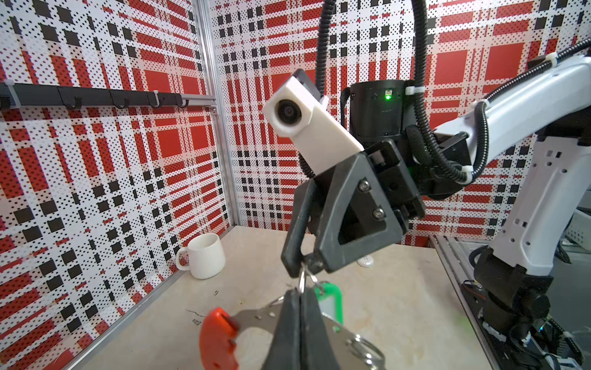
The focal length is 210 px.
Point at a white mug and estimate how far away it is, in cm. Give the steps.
Pixel: (204, 255)
Endpoints: (176, 266), (223, 250)
Apparent size = sqrt((223 - 176)**2 + (266 - 250)**2) = 50 px
Actual size ~ 14.2 cm
Distance = focal length * actual size / apparent size = 210 * 14.2 / 50 = 59.6 cm
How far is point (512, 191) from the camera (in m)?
0.585
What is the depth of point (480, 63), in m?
0.520
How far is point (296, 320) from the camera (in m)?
0.074
